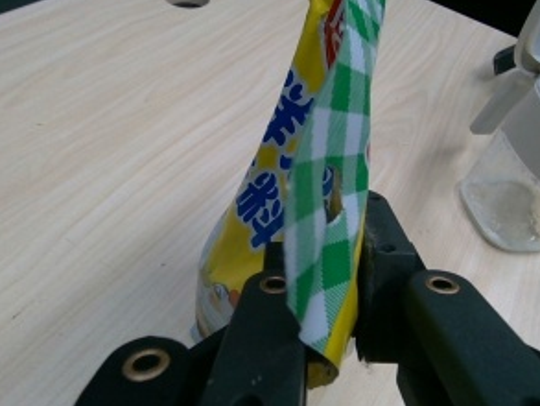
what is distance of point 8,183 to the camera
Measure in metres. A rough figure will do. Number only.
0.27
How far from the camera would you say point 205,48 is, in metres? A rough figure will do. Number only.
0.39
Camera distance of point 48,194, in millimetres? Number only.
268
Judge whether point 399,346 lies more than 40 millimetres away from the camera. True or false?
True.
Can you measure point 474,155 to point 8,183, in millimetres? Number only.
359
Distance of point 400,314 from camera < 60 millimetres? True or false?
False.
